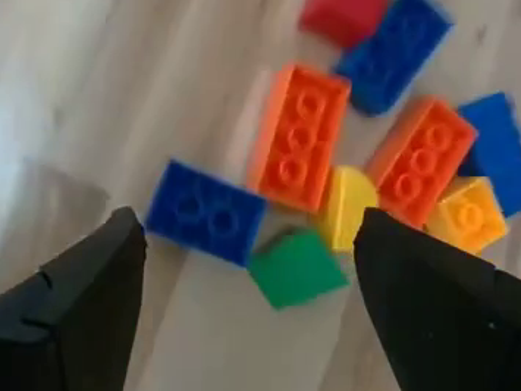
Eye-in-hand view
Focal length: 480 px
To place the orange two-by-four block near <289, 168> at the small blue brick near <498, 160>, the robot would have to move it horizontally to the right in the image.
Going from the blue block near <207, 213> to the orange two-by-four block near <289, 168> in camera left/right, up/down and forward/back terms: 4 centimeters to the right, 2 centimeters up and 2 centimeters forward.
